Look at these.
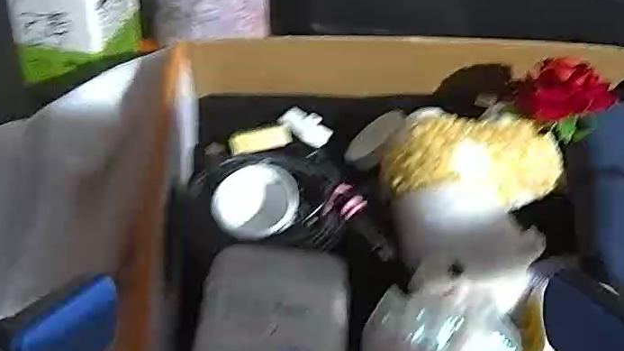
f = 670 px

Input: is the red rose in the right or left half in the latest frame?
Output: Right
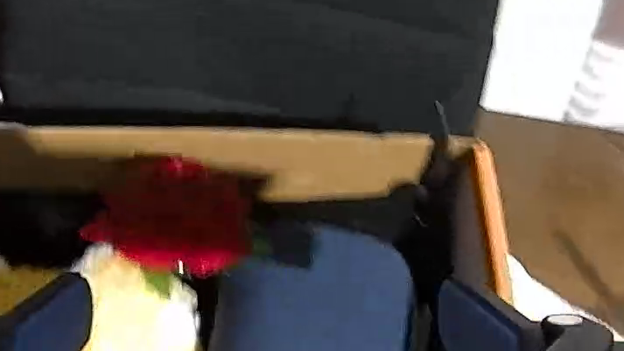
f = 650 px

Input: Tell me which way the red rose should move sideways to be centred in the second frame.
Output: Right
